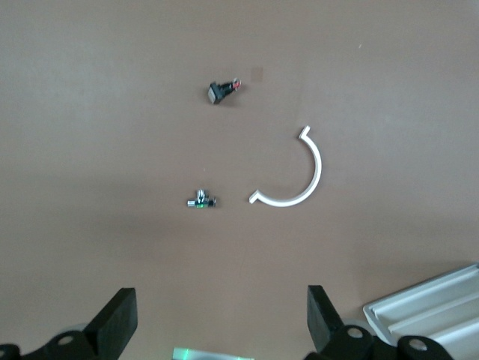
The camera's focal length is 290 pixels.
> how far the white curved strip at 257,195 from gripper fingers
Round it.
~18 inches.
